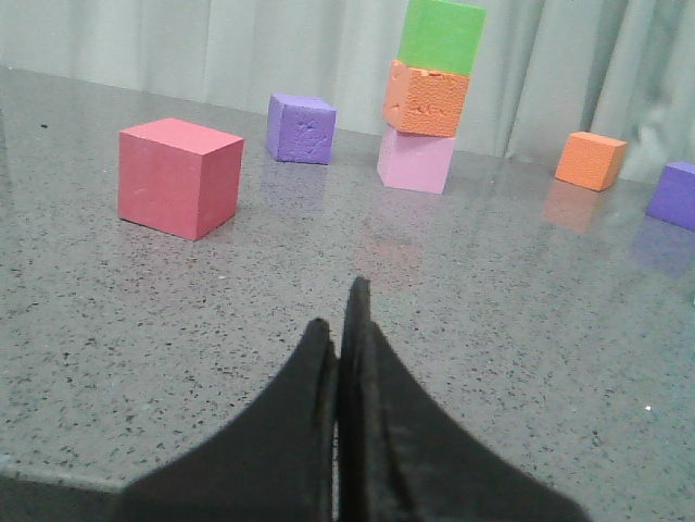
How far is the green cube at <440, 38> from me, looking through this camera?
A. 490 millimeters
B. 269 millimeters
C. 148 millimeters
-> A
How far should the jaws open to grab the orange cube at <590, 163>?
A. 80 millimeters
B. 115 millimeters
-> A
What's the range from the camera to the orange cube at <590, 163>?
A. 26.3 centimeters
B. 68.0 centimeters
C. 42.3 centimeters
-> B
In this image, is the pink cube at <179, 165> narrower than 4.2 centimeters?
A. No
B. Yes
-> A
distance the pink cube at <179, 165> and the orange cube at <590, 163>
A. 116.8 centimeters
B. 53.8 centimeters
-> B
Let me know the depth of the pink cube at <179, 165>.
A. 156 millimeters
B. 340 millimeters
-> B
